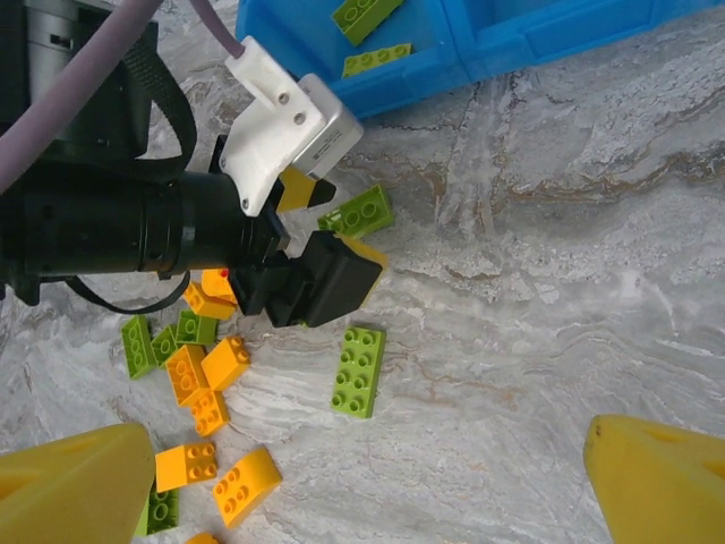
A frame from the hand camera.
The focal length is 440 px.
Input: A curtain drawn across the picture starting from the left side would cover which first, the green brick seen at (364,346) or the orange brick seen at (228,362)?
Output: the orange brick
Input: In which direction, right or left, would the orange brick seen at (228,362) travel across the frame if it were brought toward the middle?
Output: right
